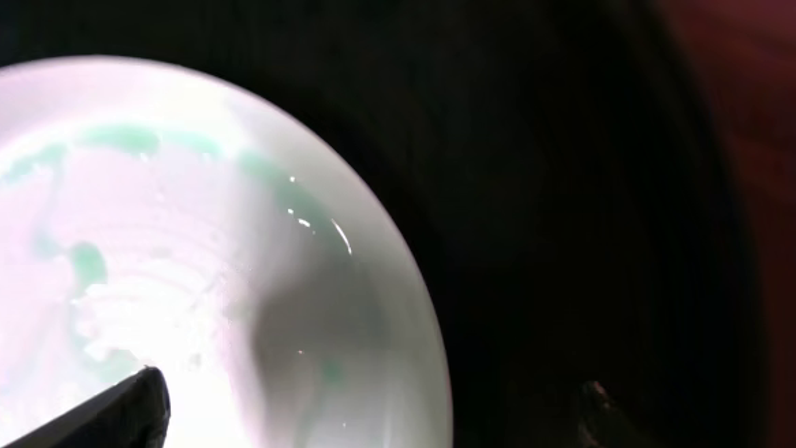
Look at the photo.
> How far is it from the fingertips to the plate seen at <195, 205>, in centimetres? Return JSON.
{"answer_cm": 7.5}
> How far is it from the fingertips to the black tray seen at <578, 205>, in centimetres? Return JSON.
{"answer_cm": 9.1}
